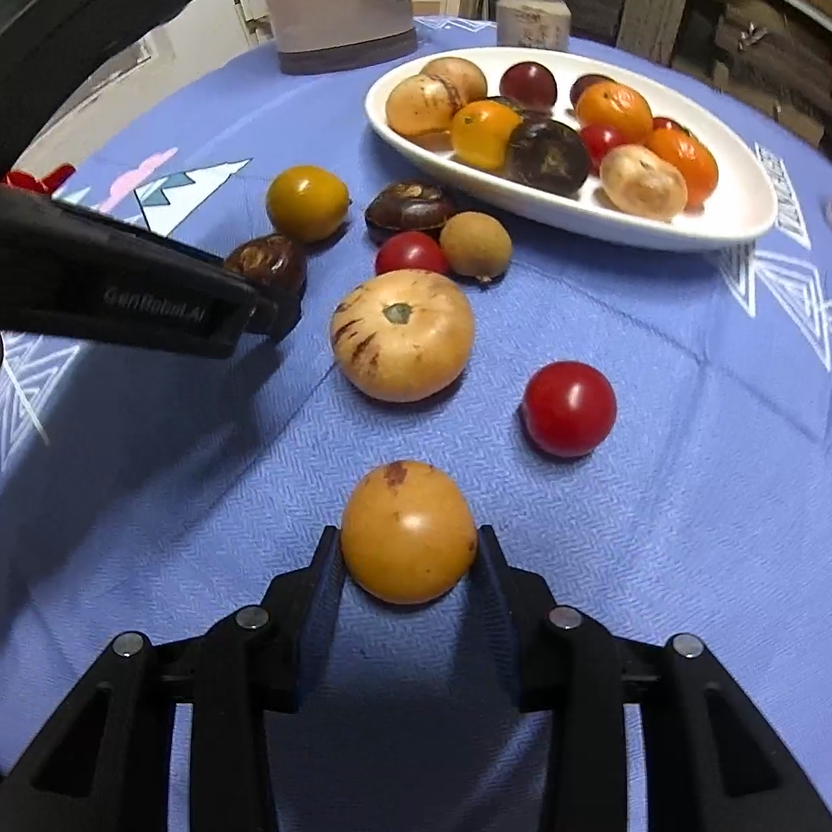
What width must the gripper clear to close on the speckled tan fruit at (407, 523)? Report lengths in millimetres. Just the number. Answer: 36
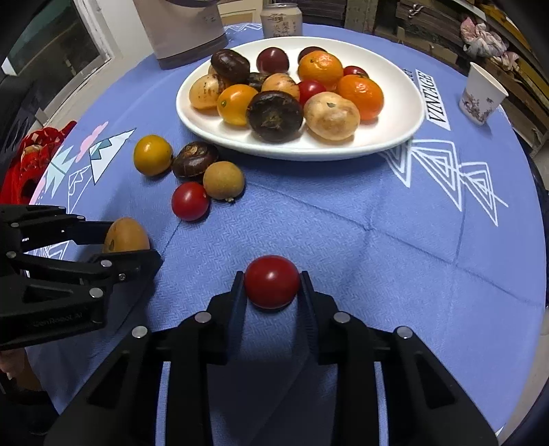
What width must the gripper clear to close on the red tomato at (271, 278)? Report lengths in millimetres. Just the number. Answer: 29
